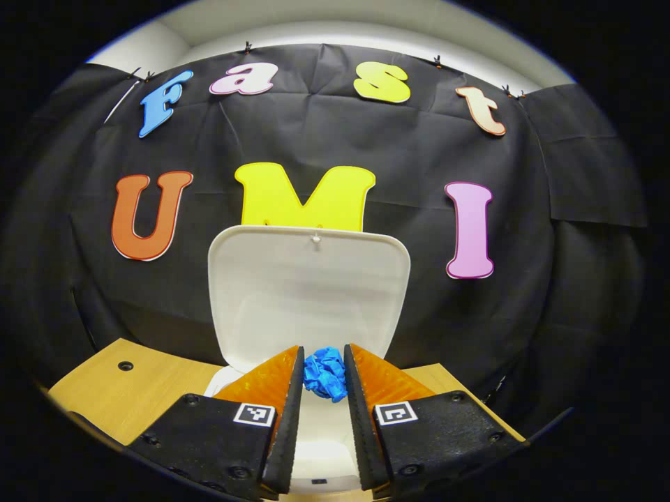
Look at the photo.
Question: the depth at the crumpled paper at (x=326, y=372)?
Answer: 12.2cm

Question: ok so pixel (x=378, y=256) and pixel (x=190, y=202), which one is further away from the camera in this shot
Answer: pixel (x=190, y=202)

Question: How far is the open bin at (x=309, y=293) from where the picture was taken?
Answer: 19.3cm

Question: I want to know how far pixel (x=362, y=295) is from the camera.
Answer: 19.9cm

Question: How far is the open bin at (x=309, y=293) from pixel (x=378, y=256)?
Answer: 7.0cm

